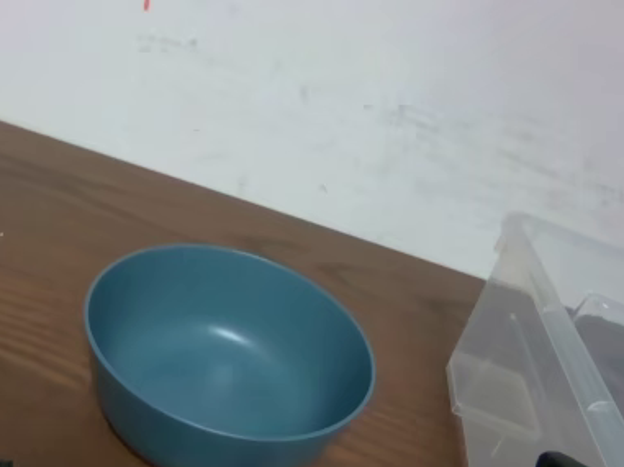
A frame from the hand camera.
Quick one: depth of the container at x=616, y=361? Roughly 42.9 cm from the viewpoint.
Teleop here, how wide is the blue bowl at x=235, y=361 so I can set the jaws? It measures about 16.2 cm.
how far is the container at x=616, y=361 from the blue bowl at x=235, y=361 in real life Around 31.3 cm, point to point.
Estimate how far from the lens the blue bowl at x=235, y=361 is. The camera is 37.4 cm from the blue bowl at x=235, y=361.
